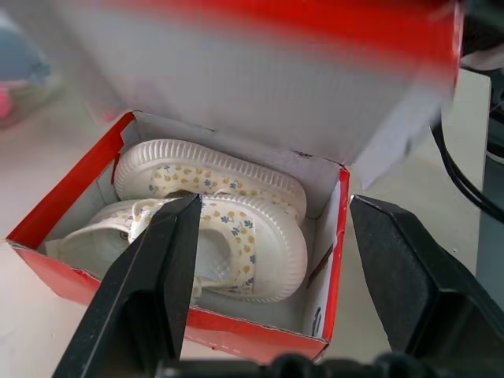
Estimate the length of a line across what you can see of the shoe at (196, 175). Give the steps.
Physical size ≈ 12.6 cm
Edge pixels: (117, 165), (303, 190)
Size in the image = √((303 − 117)² + (190 − 165)²) = 188 px
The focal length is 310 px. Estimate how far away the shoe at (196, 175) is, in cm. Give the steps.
Distance from the camera = focal length × physical size / size in the image = 310 × 12.6 / 188 = 20.8 cm
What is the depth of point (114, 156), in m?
0.209
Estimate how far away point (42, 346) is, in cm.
18.5
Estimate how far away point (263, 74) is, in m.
0.144
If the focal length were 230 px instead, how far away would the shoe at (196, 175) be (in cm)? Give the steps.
Distance from the camera = focal length × physical size / size in the image = 230 × 12.6 / 188 = 15.4 cm
